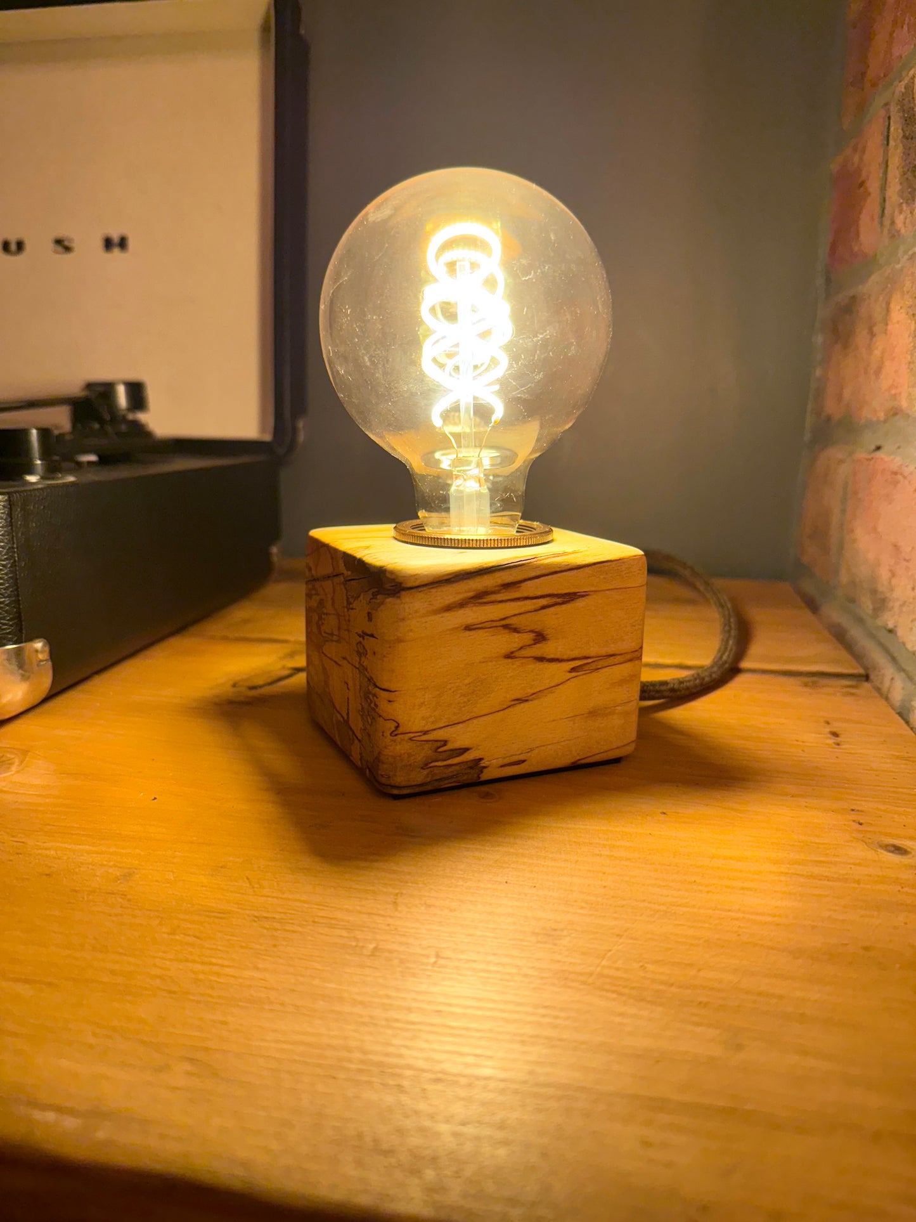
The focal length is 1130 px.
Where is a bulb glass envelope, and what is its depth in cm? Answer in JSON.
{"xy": [466, 337], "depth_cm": 35.0}
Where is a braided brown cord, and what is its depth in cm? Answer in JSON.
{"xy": [726, 635], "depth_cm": 42.5}
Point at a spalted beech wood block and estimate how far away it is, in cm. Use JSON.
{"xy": [471, 655], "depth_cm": 31.4}
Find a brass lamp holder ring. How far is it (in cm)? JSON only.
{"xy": [468, 541], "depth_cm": 33.1}
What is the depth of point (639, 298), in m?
0.588
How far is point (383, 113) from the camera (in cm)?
58.8
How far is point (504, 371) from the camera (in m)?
0.363
